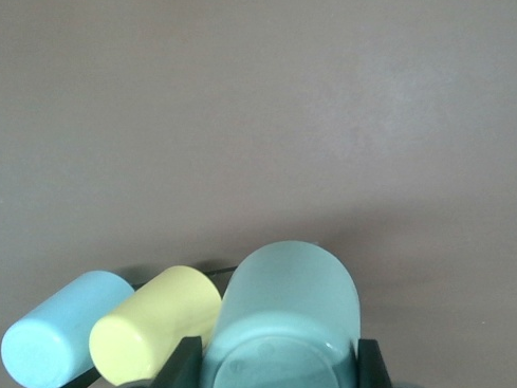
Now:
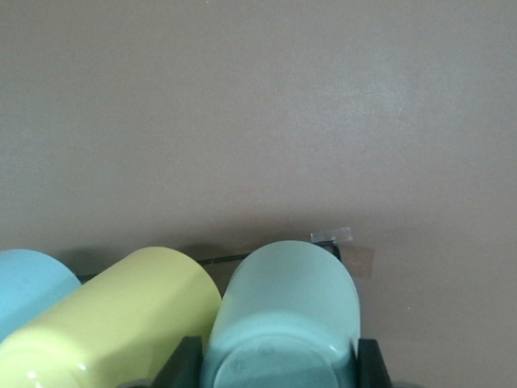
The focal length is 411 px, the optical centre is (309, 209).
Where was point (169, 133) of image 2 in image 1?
[185, 183]
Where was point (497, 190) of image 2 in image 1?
[424, 207]
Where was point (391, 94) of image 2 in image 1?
[338, 143]
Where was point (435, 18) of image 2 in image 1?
[365, 85]
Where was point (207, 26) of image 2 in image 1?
[205, 106]
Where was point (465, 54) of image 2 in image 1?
[391, 108]
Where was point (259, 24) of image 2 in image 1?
[240, 102]
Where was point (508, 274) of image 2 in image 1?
[439, 269]
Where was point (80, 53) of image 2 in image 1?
[122, 132]
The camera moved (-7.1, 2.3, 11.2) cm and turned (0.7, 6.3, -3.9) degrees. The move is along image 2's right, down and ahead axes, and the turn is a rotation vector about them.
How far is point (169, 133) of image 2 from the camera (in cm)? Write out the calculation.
Same point in image 1: (185, 183)
Lens distortion: small
Corrected for the turn = (185, 183) rotated by (-0.7, -6.3, 3.9) degrees = (136, 177)
Parallax in y = 177 - 133 = 44 px
Pixels from centre = 177 - 209 = -32 px
Depth = (focal length * move down - pixels from centre * move ahead) / parallax = (411 * 2.3 - (-32) * 11.2) / 44 = (945.3 - (-358.4)) / 44 = 1303.7 / 44 = 29.6 cm
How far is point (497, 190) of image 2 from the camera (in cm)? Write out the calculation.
Same point in image 1: (424, 207)
Lens distortion: small
Corrected for the turn = (424, 207) rotated by (-0.7, -6.3, 3.9) degrees = (376, 218)
Parallax in x = 376 - 497 = -121 px
Pixels from centre = 376 - 309 = 67 px
Depth = (focal length * move right - pixels from centre * move ahead) / parallax = (411 * (-7.1) - 67 * 11.2) / (-121) = (-2918.1 - 750.4) / (-121) = -3668.5 / (-121) = 30.3 cm
